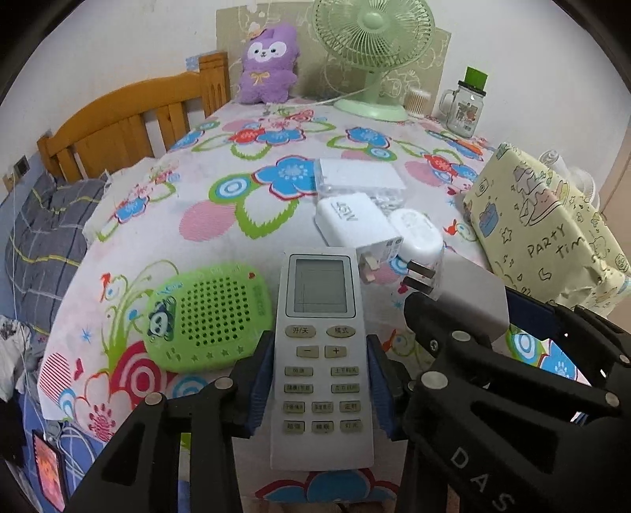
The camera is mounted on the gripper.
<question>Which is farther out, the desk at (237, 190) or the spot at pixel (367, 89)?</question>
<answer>The farther one is the spot at pixel (367, 89).</answer>
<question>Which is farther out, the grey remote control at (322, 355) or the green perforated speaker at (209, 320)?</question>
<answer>The farther one is the green perforated speaker.</answer>
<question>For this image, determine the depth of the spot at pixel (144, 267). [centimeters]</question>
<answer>Looks like 16.6 cm.</answer>
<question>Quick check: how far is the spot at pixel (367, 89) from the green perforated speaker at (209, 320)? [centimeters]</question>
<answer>Roughly 54.5 cm.</answer>
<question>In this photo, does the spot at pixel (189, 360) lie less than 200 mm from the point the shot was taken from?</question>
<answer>Yep</answer>
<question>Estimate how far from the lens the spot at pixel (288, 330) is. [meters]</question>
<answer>0.114 m or so.</answer>
